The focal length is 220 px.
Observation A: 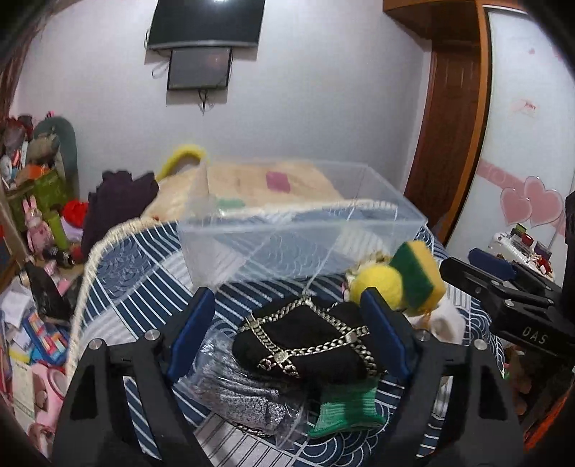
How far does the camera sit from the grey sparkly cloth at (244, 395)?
11.3cm
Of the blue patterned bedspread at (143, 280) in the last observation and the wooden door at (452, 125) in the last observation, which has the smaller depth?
the blue patterned bedspread
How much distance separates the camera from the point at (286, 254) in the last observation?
20.1cm
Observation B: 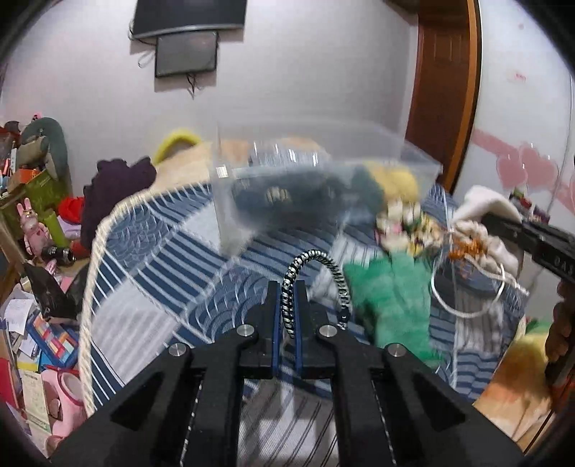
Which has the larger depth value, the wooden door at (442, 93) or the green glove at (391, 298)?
the wooden door
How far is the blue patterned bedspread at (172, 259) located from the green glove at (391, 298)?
18.4cm
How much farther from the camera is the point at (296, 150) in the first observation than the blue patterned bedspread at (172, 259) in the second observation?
142.3cm
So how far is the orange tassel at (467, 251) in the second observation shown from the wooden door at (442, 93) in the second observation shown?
215.4cm
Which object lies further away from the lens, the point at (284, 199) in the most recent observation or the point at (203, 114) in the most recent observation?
the point at (203, 114) in the most recent observation
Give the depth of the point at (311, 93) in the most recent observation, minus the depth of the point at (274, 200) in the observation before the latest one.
109.5cm
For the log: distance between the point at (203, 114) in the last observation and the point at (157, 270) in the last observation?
140.9cm
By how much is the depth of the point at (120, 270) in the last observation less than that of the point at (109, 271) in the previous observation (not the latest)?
3.1cm
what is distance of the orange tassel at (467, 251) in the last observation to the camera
13.5cm
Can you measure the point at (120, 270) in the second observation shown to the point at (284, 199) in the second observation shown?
16.8cm
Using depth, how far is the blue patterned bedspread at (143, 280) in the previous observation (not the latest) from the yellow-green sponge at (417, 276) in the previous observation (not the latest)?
27.2cm
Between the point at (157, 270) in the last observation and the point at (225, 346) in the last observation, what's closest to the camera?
the point at (225, 346) in the last observation
